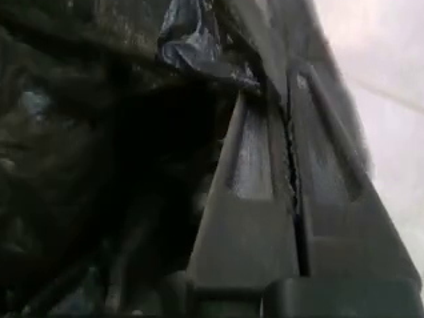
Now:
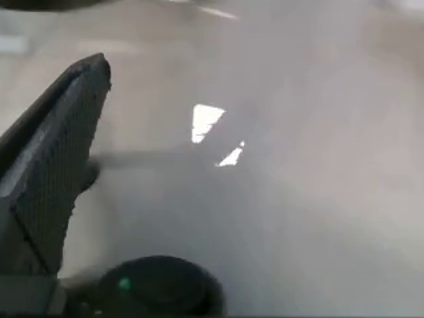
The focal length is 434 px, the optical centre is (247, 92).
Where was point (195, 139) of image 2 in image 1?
out of view
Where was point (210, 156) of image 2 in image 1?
out of view
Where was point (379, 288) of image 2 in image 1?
out of view
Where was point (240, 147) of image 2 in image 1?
out of view
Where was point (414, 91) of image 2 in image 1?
out of view
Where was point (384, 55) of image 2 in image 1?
out of view
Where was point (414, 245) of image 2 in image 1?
out of view
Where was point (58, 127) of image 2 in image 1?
on the gripper
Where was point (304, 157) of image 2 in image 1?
out of view
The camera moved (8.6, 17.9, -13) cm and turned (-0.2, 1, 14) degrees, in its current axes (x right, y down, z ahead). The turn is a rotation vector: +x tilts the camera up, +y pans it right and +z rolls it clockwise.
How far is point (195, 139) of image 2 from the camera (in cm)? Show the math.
Same point in image 1: out of view, so can't triangulate
Depth: about 54.1 cm
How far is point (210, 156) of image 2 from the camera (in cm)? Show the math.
Same point in image 1: out of view, so can't triangulate
Depth: about 53.5 cm
